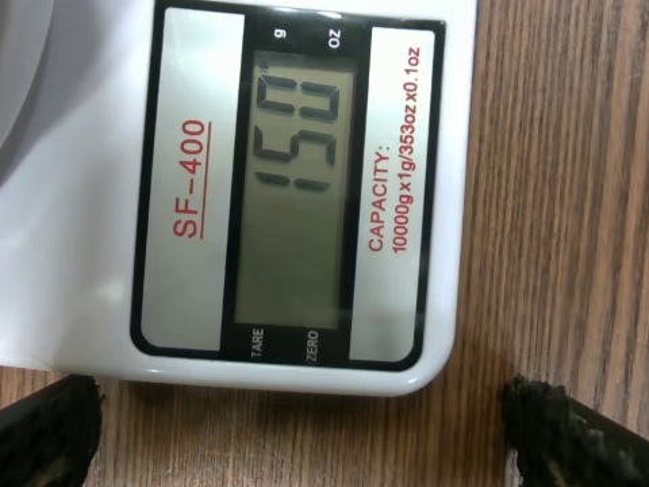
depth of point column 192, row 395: 4.1 inches
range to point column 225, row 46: 3.3 inches
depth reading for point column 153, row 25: 3.2 inches
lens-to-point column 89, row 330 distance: 3.2 inches
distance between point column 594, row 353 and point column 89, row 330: 4.2 inches
